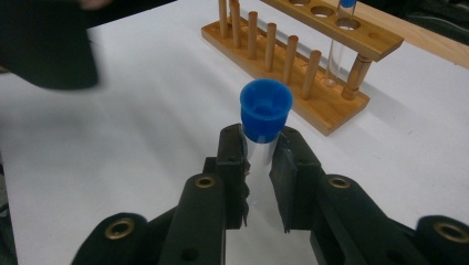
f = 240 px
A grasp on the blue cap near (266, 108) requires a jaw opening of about 1.2 cm.
